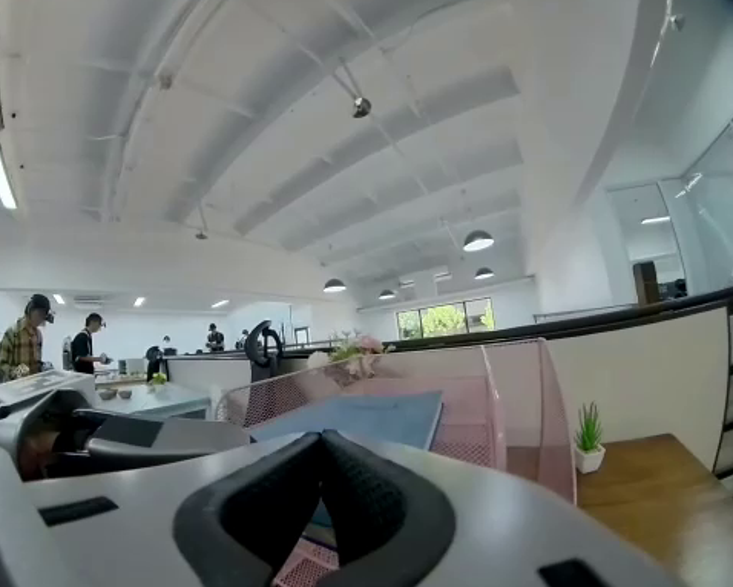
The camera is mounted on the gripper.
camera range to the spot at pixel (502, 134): 288cm
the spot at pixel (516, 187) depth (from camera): 397cm
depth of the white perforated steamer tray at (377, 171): not in the image
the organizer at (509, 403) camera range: 50cm
